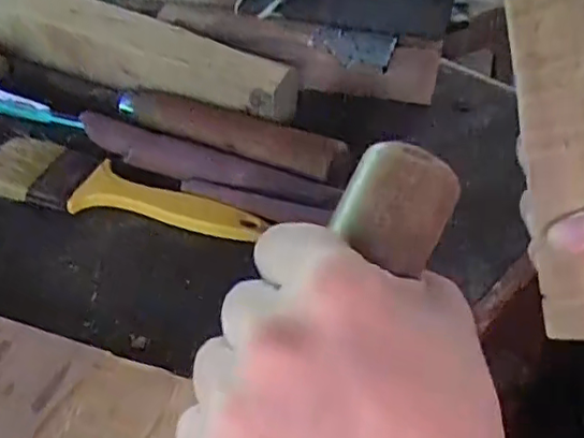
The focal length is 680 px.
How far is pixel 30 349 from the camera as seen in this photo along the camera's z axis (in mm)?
291

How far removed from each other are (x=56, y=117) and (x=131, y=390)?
21.7 centimetres

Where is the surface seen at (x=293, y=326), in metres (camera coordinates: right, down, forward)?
(0.000, 0.026, 0.165)

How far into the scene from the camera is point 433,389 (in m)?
0.176

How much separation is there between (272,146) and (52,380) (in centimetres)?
17.4

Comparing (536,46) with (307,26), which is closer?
(536,46)

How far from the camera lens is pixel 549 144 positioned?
11.19 inches

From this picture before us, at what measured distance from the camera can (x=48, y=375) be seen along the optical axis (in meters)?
0.281

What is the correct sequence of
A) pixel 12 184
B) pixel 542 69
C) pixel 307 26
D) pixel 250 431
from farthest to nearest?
pixel 307 26 → pixel 12 184 → pixel 542 69 → pixel 250 431

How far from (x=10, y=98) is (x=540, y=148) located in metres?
0.330

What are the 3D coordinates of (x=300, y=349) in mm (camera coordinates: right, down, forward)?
(2, 31, 164)

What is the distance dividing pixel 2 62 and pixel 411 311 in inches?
14.33

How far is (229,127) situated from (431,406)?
0.245 meters

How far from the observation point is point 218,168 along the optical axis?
0.379 meters

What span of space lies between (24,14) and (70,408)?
0.276 meters

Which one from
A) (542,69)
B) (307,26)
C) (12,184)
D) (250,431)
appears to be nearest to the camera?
(250,431)

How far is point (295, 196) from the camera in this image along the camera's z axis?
369 mm

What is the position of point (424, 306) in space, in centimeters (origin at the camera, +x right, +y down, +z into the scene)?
(3.7, 2.5, 19.1)

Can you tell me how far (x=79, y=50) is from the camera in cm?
43.0

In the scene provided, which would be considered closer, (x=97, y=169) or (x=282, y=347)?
(x=282, y=347)

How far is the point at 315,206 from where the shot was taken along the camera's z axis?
0.366 meters

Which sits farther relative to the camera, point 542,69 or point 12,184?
point 12,184

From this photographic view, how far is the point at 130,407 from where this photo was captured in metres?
0.274
